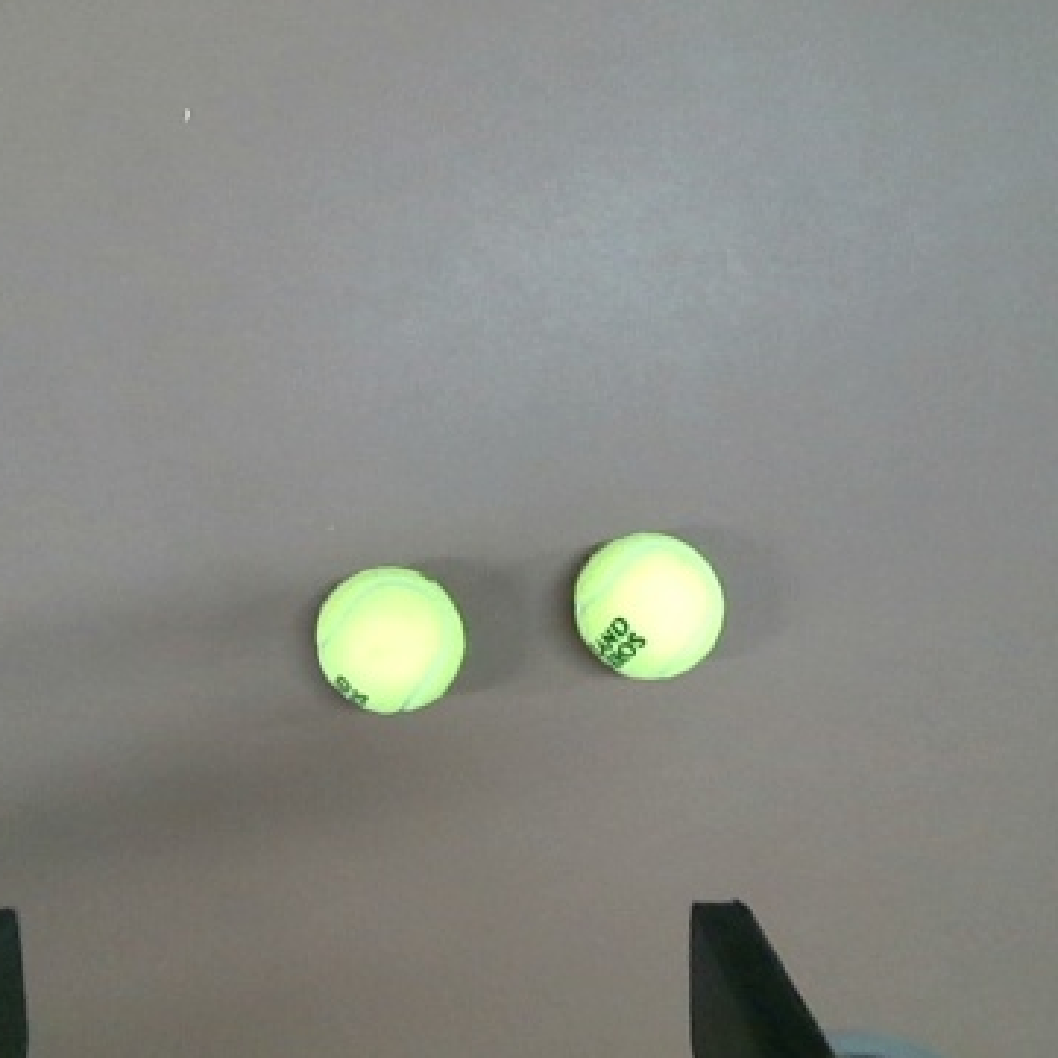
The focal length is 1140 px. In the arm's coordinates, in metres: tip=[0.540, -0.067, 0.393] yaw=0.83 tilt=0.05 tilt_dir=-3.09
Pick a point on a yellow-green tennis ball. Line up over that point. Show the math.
Yellow-green tennis ball: at (388, 631)
Spot straight below the gripper: (429, 578)
Error right in the picture: about -0.019 m
Error up in the picture: about -0.020 m
Picture right, in the arm's axes = (cos(yaw), sin(yaw)) = (cos(0.83), sin(0.83)) = (0.675, 0.738)
Picture up, in the arm's axes = (-sin(yaw), cos(yaw)) = (-0.738, 0.675)
Move = error right * picture right + error up * picture up = -0.019 * (0.675, 0.738) + (-0.020) * (-0.738, 0.675) = (0.002, -0.028) m
Goal = tip + move = (0.540, -0.067) + (0.002, -0.028) = (0.542, -0.095) m
Distance to move = sqrt(0.002^2 + (-0.028)^2) = 0.028 m
Lined up before moving (within 0.02 m)? 0.028 >= 0.02, so no
